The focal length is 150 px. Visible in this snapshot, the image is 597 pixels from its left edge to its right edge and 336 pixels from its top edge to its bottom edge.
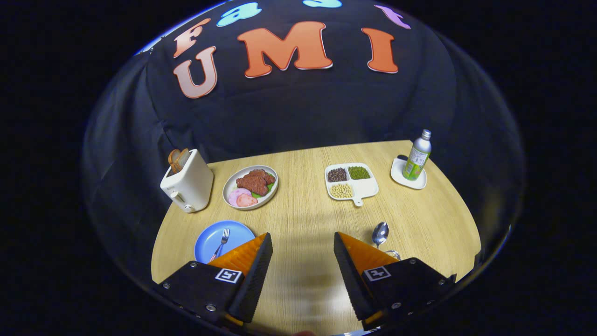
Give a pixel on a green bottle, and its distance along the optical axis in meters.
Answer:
(417, 156), 0.350 meters

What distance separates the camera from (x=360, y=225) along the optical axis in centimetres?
34.9

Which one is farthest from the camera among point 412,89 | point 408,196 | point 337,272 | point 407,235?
point 412,89

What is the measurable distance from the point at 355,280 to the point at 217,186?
0.616 metres

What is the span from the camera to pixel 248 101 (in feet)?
1.881

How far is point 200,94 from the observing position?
0.521m

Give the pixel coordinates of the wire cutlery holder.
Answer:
[393,254]

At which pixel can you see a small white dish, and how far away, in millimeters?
(401, 179), 427 millimeters

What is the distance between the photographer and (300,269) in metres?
0.284

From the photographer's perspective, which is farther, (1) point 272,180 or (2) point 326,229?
(1) point 272,180

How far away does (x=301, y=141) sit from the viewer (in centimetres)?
72.2

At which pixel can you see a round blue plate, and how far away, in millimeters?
(212, 235), 358 millimeters

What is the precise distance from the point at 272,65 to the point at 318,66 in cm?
18.0

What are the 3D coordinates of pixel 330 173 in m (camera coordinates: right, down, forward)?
(0.094, -0.003, 0.505)

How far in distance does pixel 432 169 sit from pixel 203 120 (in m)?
1.097

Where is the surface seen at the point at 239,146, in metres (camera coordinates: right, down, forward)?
(-0.336, -0.172, 0.766)

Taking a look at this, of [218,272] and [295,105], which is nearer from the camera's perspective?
[218,272]

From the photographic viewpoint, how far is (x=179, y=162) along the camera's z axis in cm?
38.6

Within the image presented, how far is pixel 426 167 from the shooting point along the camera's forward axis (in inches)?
17.89

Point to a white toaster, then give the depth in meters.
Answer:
(188,184), 0.380 meters

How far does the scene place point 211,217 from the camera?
43.0 centimetres

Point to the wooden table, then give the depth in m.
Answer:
[303, 214], 0.406 m

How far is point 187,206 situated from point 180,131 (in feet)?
2.018
